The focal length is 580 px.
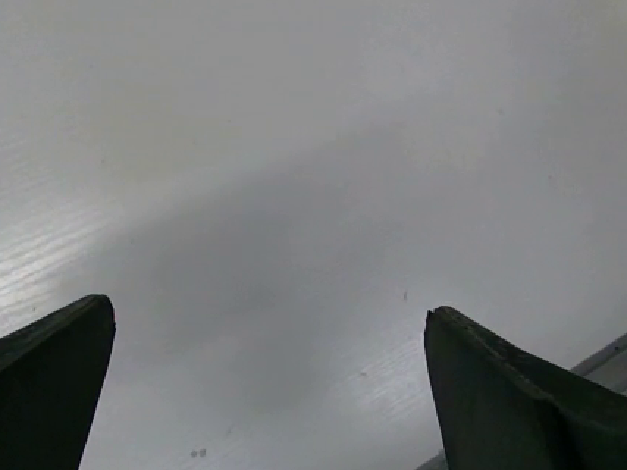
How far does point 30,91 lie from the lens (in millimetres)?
312

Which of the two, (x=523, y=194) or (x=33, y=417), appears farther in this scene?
(x=523, y=194)

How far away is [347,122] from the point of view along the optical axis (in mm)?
376

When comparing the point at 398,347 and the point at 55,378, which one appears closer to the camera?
the point at 55,378

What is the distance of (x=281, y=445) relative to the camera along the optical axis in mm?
353

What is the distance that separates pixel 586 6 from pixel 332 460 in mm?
381

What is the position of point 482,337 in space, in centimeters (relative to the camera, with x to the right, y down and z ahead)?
(3.4, 2.1, 11.7)

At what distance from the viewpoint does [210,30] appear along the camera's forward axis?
34.8 cm

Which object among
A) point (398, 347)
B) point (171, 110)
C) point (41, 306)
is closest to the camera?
point (41, 306)

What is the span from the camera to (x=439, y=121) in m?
0.399

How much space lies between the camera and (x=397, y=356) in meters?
0.382

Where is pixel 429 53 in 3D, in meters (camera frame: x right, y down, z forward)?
(0.079, -0.123, 0.399)

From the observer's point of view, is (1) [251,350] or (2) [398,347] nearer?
(1) [251,350]

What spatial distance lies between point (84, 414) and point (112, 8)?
271 mm

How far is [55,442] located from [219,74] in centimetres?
27.4

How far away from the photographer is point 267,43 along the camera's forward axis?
1.182ft

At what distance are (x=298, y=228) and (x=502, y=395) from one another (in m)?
0.272

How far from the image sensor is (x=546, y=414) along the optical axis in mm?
80

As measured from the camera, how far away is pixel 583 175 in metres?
0.440

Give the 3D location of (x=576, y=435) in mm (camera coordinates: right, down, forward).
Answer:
(32, 25, 72)

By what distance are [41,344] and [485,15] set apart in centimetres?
39.5

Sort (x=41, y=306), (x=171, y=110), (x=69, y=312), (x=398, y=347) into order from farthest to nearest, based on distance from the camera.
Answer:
1. (x=398, y=347)
2. (x=171, y=110)
3. (x=41, y=306)
4. (x=69, y=312)

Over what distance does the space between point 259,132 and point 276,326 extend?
0.393 feet
